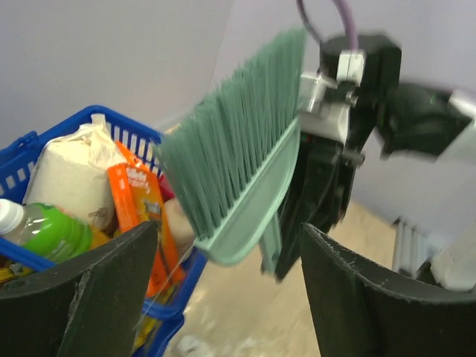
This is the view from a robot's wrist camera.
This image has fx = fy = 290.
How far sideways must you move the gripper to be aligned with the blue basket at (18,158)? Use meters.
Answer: Seen from the wrist camera, the blue basket at (18,158) is offset from the fingertips by 0.278 meters left.
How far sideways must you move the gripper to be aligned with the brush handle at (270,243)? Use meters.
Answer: Seen from the wrist camera, the brush handle at (270,243) is offset from the fingertips by 0.030 meters right.
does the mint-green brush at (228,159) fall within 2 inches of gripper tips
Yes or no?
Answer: yes
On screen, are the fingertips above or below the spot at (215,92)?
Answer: The fingertips appear below the spot at (215,92) in the picture.
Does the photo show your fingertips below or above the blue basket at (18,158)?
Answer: The fingertips appear below the blue basket at (18,158) in the photo.
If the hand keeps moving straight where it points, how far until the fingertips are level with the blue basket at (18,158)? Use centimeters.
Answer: The fingertips would come level with the blue basket at (18,158) after a forward move of 18.8 centimeters.
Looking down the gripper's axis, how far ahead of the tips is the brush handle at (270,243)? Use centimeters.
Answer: For the fingertips to be even with the brush handle at (270,243), the arm must advance 3.3 centimeters.
